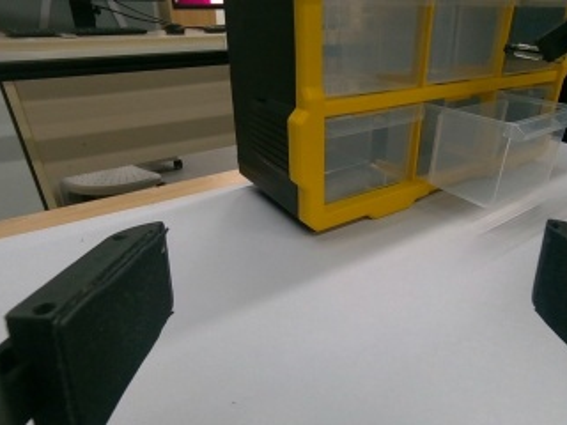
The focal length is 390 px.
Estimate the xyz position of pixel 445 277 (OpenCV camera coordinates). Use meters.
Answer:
(0.127, 0.051, 0.293)

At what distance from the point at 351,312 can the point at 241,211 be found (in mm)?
180

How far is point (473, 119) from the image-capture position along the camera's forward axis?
0.32m

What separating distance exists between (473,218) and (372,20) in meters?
0.21

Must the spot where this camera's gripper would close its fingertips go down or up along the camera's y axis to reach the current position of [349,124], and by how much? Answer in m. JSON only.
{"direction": "up", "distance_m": 0.082}

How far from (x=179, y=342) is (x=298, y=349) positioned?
7.5 cm

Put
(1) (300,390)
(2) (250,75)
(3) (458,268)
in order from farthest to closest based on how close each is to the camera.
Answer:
1. (2) (250,75)
2. (3) (458,268)
3. (1) (300,390)

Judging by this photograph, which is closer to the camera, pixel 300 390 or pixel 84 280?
pixel 84 280

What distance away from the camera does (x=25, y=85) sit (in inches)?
44.22

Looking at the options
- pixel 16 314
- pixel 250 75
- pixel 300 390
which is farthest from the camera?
pixel 250 75

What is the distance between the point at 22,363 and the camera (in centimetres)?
6.0

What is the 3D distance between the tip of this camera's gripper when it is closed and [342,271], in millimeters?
199

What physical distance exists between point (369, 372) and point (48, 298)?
0.634 ft

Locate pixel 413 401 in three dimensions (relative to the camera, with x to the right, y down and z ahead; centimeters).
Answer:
(7.0, 10.1, 20.0)

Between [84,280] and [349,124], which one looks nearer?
[84,280]

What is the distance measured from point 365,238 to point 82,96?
1148 mm

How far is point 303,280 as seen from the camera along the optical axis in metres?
0.30

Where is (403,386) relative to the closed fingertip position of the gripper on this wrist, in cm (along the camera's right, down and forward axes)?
(4.9, 8.9, 9.6)

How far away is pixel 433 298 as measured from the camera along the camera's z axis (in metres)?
0.27

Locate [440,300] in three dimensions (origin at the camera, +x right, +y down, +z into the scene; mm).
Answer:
(113, 63, 270)

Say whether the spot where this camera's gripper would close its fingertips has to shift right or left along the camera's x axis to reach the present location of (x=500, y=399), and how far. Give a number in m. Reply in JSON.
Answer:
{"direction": "right", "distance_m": 0.099}

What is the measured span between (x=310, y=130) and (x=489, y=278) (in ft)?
0.59

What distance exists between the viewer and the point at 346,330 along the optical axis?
0.813ft

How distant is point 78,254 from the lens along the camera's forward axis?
34.3 centimetres

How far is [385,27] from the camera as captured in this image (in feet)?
1.03

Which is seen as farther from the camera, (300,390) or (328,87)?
(328,87)

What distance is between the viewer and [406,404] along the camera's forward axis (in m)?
0.20
